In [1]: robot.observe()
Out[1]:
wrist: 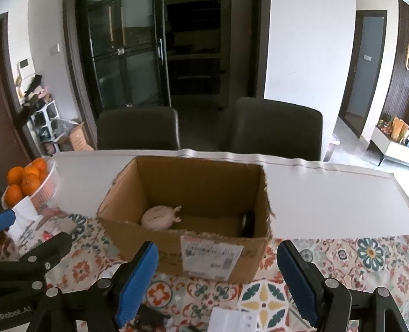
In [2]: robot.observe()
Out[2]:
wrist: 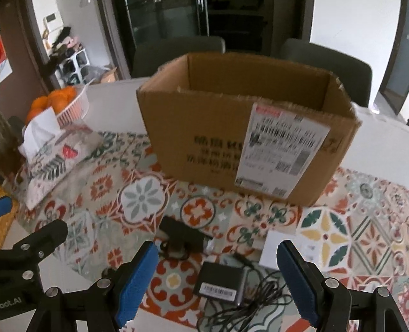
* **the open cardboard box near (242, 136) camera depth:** 7.9 inches.
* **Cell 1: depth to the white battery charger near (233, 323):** 8.9 inches.
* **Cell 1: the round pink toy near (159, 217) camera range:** 14.2 inches.
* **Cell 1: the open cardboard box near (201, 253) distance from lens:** 9.4 inches.
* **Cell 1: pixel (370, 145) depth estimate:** 77.2 inches.
